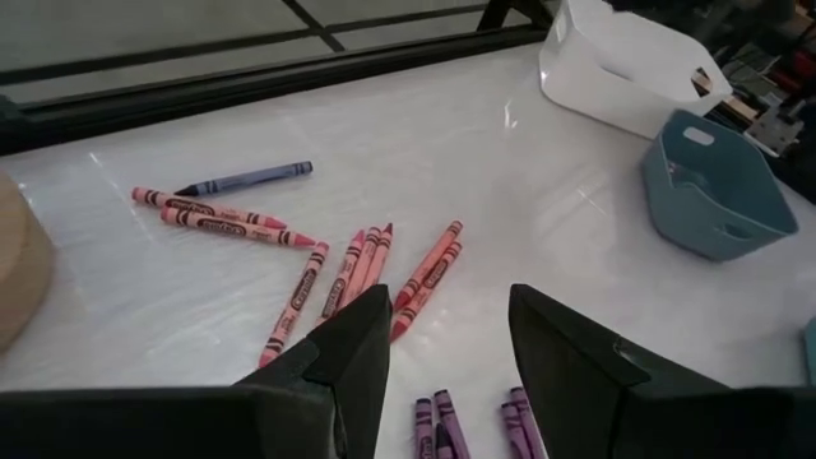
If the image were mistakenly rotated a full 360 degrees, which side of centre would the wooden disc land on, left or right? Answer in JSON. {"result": "left"}
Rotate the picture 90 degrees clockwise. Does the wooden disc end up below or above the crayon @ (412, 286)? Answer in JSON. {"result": "above"}
